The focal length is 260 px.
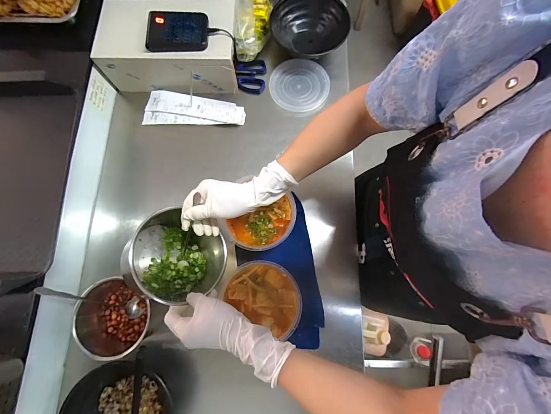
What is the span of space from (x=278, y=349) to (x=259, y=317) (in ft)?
0.453

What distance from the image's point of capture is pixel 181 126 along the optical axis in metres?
0.628

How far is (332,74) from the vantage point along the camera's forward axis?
651 millimetres

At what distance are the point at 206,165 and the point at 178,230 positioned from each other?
7.27 inches

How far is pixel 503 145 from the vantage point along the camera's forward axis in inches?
8.09

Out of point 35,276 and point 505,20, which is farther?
point 35,276

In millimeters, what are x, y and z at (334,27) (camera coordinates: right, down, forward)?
(142, -434, 622)

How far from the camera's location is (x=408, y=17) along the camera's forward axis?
5.437 ft

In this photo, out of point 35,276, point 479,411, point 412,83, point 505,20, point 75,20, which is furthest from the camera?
point 75,20

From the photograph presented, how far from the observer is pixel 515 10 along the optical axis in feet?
0.568

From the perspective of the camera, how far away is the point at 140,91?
2.171 ft

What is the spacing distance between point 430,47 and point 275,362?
38.6 cm

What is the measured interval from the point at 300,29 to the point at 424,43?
1.698 feet

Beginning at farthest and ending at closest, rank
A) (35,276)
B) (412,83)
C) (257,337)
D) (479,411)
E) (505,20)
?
(35,276), (257,337), (412,83), (479,411), (505,20)

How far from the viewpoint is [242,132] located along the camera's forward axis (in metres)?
0.634

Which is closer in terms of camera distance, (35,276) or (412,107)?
(412,107)

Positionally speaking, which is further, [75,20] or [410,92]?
[75,20]

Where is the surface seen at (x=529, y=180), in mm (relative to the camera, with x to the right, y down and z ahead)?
(189, -20, 191)

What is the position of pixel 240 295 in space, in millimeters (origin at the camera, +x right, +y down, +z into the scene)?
(-64, 161, 464)

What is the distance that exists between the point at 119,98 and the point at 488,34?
75.6 centimetres

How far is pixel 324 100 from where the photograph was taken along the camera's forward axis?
2.112 ft

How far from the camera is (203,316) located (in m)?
0.352

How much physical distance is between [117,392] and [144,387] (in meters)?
0.055
